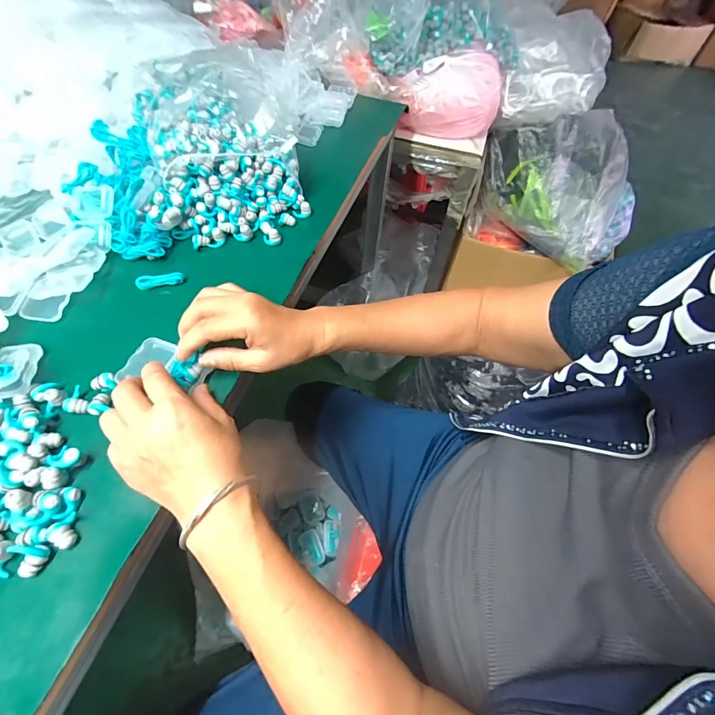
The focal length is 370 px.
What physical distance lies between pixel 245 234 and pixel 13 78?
1.510 ft

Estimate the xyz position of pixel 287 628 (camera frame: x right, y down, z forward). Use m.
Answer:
(-0.043, 0.165, 0.225)

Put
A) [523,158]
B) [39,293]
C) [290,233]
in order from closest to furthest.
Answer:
1. [39,293]
2. [290,233]
3. [523,158]

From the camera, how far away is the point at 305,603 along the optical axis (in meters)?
0.233

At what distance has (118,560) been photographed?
26.4 centimetres

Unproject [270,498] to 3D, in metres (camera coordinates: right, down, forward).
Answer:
(-0.163, 0.263, 0.693)

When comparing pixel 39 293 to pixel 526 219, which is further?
pixel 526 219

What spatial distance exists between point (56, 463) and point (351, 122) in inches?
26.90

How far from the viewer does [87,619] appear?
0.804 ft

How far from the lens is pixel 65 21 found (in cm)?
56.4

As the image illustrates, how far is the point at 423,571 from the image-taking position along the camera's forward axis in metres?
0.340

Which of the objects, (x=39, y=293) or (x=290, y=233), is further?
(x=290, y=233)

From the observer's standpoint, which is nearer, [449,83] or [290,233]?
[290,233]

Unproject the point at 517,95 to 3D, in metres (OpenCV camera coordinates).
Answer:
(0.358, -0.585, 0.826)

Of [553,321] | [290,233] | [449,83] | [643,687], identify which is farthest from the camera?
[449,83]

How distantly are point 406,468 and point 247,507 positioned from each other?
0.265 metres

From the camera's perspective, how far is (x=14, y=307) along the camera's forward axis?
369 millimetres

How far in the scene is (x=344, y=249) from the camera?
1.495m

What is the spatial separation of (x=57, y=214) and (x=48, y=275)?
130mm

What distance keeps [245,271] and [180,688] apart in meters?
0.899

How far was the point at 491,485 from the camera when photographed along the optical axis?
315 millimetres

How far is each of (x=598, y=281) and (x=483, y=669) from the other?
0.931ft

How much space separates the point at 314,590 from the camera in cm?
24.3
